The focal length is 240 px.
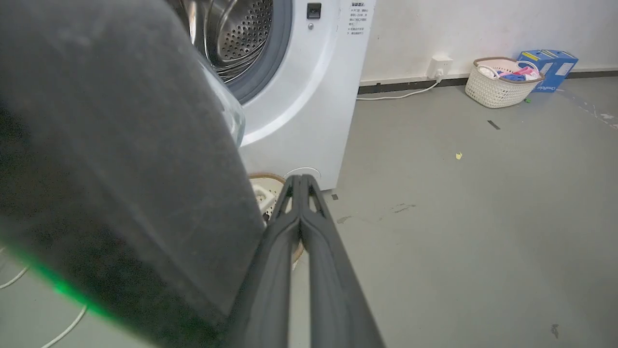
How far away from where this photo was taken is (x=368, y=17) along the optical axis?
0.366m

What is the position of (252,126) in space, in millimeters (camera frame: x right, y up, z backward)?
(-110, 85, -484)

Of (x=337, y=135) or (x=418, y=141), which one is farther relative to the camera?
(x=418, y=141)

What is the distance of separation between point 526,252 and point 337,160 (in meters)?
0.575

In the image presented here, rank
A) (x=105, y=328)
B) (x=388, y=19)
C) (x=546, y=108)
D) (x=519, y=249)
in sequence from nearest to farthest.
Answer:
1. (x=105, y=328)
2. (x=519, y=249)
3. (x=388, y=19)
4. (x=546, y=108)

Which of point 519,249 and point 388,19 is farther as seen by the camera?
point 388,19

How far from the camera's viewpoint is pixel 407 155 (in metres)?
0.853

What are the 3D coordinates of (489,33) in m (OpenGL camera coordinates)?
(0.848, 0.624, -1.043)

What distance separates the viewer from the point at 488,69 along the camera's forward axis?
1.044 meters

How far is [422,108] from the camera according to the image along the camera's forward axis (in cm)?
106.3

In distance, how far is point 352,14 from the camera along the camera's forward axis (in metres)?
0.358

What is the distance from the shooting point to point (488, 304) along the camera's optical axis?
527 millimetres

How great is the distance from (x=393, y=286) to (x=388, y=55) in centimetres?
90.9

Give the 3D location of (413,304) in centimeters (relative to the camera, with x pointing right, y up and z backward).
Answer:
(24.0, -30.6, -52.1)

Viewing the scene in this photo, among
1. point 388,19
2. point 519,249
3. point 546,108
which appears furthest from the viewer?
point 546,108

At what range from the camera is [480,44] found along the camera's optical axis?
42.27 inches

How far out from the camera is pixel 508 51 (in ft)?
3.729

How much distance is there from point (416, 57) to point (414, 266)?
2.987 ft

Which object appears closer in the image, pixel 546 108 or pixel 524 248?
pixel 524 248

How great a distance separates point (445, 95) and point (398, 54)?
0.343 meters

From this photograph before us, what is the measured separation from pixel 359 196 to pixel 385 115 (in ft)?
1.551

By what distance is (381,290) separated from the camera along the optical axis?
541 mm

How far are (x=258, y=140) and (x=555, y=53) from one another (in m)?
1.600
